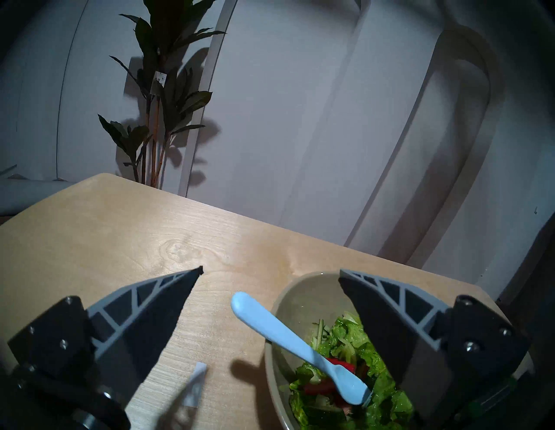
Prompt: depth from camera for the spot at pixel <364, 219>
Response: 172.6cm

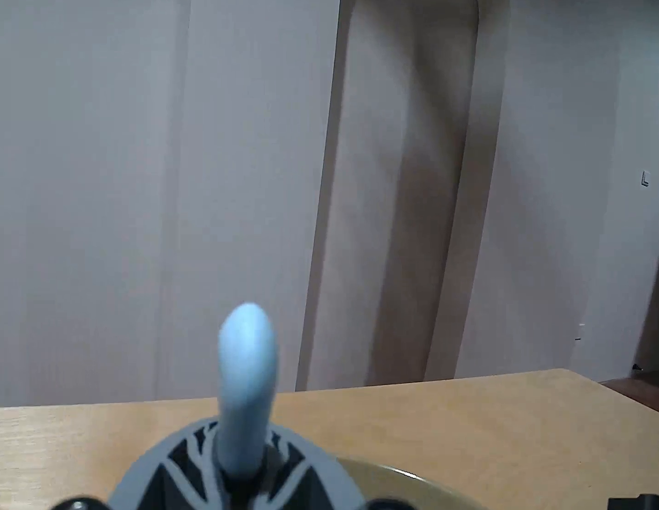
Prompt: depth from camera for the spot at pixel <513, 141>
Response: 198.9cm

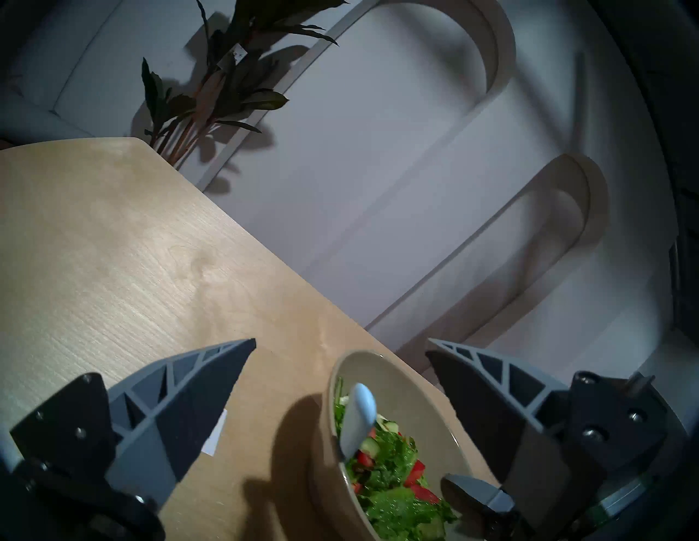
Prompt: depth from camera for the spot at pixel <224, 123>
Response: 116.4cm

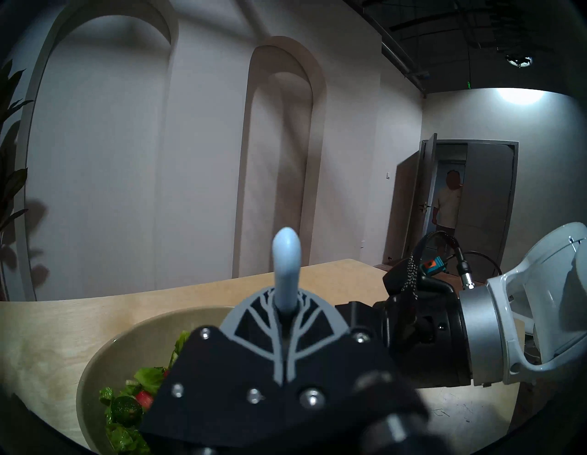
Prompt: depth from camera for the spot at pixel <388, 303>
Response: 18.7cm

